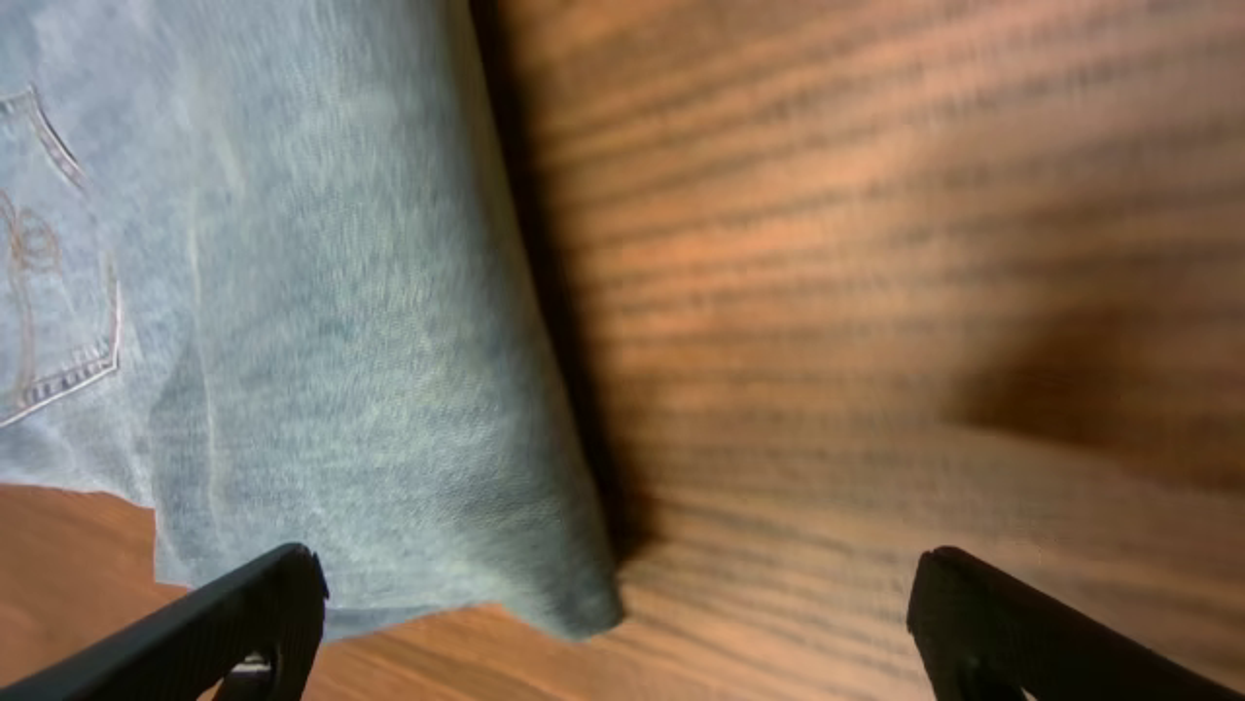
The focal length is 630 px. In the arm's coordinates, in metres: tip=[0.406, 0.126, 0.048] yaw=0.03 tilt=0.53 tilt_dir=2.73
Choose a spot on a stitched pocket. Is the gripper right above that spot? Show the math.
Stitched pocket: pixel (59, 289)
Where the gripper would land: (734, 454)
Offset right in the image ≈ -0.281 m
Offset up in the image ≈ 0.023 m
Image right, in the arm's axes = (cos(yaw), sin(yaw)) = (cos(0.03), sin(0.03)) = (1.000, 0.030)
Image up, in the arm's axes = (-sin(yaw), cos(yaw)) = (-0.030, 1.000)
Move = offset right × image right + offset up × image up = -0.281 × (1.000, 0.030) + 0.023 × (-0.030, 1.000) = (-0.282, 0.015) m
Goal = tip + move = (0.406, 0.126) + (-0.282, 0.015) = (0.124, 0.141) m
Distance to move = √((-0.282)² + 0.015²) = 0.282 m
Lined up (within 0.02 m)? 0.282 ≥ 0.02, so no
